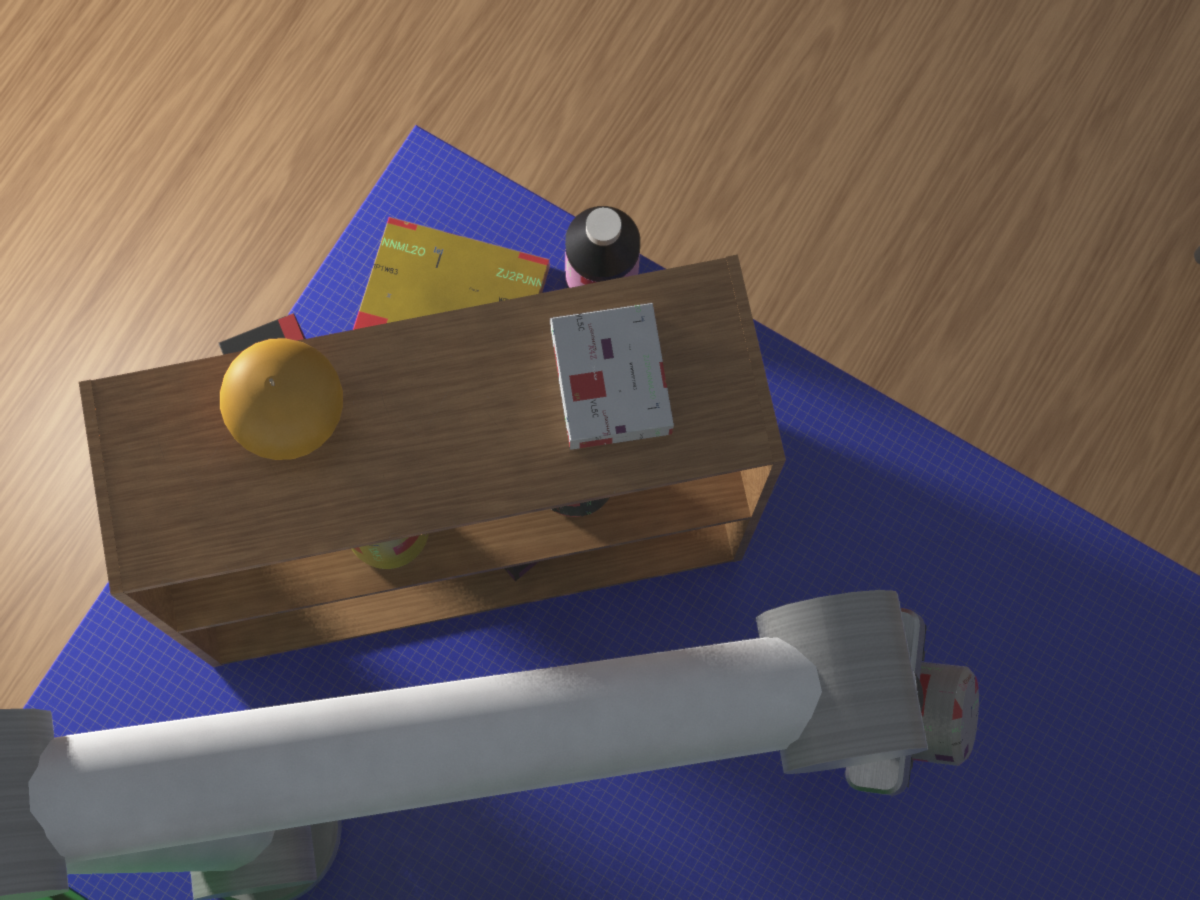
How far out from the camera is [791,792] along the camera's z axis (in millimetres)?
1734

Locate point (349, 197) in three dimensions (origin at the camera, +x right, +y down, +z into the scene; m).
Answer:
(-0.335, -0.338, 2.650)

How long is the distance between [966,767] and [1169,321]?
107.8cm

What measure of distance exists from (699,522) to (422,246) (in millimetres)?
421

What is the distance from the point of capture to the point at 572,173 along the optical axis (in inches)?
104.77

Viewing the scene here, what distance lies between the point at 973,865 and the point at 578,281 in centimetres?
61.9

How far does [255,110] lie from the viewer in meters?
2.678

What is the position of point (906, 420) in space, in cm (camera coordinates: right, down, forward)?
(28.1, -2.7, 181.4)

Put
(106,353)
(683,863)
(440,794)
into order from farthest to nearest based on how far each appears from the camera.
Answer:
1. (106,353)
2. (683,863)
3. (440,794)

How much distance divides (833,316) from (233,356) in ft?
4.385

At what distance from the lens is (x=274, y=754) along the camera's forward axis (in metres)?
1.229

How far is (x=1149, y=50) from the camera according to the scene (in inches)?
106.74

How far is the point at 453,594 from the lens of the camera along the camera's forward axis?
1.763 m

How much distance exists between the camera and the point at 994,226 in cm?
264.9

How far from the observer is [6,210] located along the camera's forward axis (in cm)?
264.1

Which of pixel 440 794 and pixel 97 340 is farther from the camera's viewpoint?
pixel 97 340

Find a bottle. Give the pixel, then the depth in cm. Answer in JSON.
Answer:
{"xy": [601, 246], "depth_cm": 171.6}

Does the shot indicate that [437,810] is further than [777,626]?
Yes
